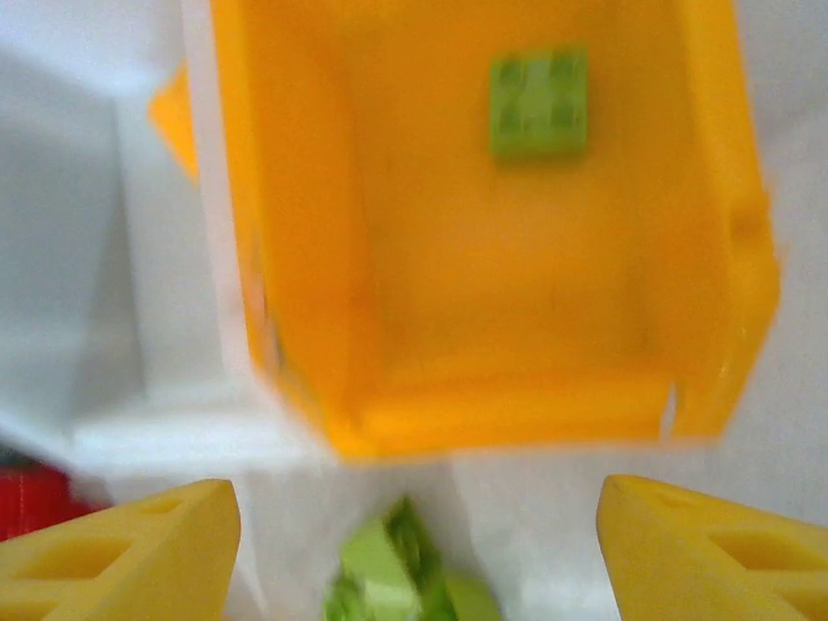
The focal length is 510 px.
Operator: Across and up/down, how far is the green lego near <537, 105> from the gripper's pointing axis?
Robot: 4.0 cm right / 6.0 cm up
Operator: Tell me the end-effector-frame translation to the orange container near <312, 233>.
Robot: 3.1 cm left / 2.5 cm up / 8.3 cm forward
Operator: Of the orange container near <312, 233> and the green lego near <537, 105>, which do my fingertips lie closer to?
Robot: orange container
